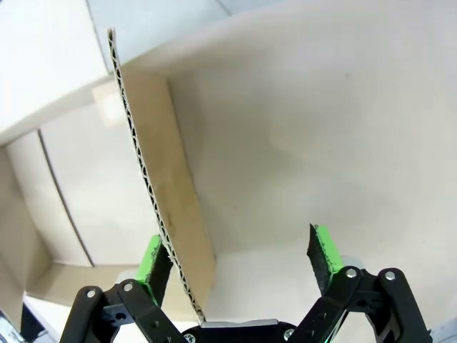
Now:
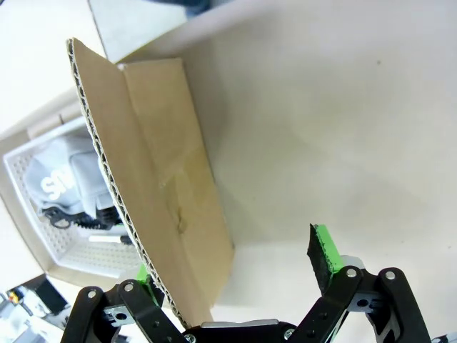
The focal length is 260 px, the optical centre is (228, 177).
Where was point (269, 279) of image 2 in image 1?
[250, 287]
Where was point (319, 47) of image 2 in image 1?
[293, 65]
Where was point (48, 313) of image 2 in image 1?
[21, 341]
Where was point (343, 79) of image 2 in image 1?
[314, 93]
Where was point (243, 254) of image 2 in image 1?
[223, 264]
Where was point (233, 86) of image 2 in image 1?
[214, 101]
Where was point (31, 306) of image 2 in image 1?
[4, 334]
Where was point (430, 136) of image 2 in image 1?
[395, 141]
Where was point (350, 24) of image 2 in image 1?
[321, 44]
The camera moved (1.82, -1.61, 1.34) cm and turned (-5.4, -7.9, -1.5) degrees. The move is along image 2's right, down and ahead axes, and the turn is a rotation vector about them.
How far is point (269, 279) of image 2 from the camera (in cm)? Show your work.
Match in image 1: (250, 287)
Lens distortion: too large to triangulate
Estimated depth ≈ 34.0 cm
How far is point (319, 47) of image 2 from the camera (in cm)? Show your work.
Match in image 1: (293, 65)
Lens distortion: too large to triangulate
Estimated depth ≈ 20.2 cm
